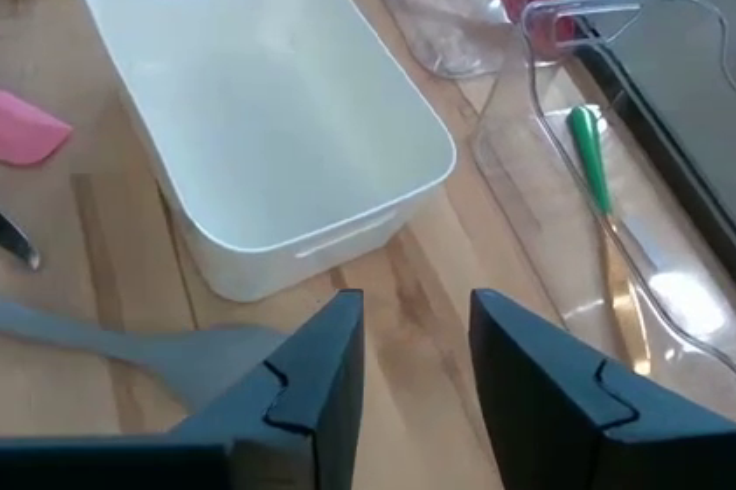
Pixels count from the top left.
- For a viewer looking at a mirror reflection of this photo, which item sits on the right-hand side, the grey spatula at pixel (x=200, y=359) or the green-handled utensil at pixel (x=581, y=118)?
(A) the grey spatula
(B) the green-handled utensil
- A
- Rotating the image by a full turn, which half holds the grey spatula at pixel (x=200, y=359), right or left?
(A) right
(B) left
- B
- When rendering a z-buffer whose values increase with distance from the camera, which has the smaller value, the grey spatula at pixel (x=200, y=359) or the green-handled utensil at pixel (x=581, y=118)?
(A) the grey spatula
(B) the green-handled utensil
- A
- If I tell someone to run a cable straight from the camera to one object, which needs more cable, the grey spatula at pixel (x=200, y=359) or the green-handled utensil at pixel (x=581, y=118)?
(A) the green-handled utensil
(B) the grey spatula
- A
